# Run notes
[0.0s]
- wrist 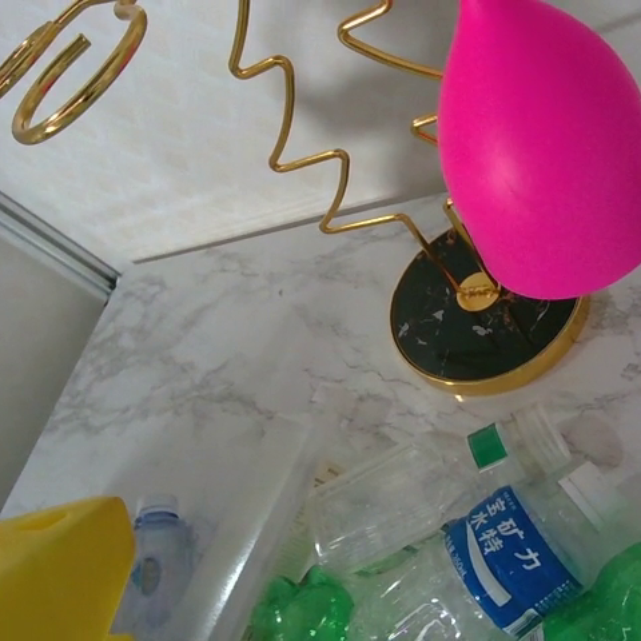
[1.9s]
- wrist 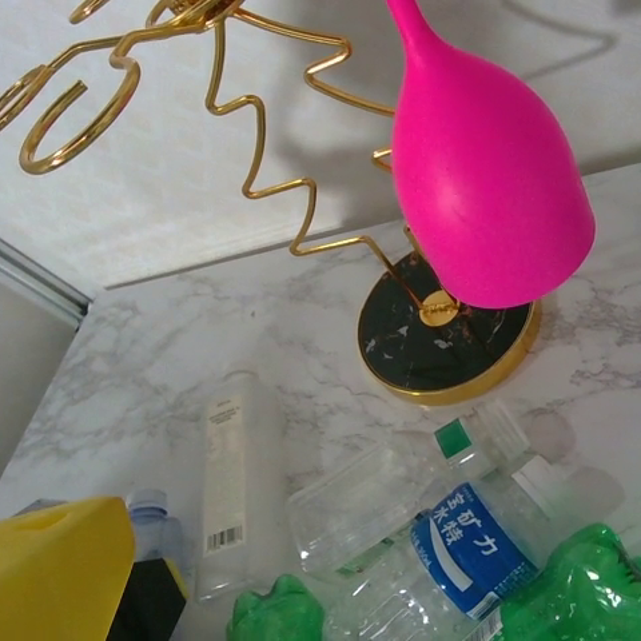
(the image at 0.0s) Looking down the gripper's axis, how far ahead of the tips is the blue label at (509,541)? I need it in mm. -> Around 119mm
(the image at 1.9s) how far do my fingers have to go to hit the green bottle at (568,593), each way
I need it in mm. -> Right 83mm; down 143mm; forward 100mm
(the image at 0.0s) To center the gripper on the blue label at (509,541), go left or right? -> Right
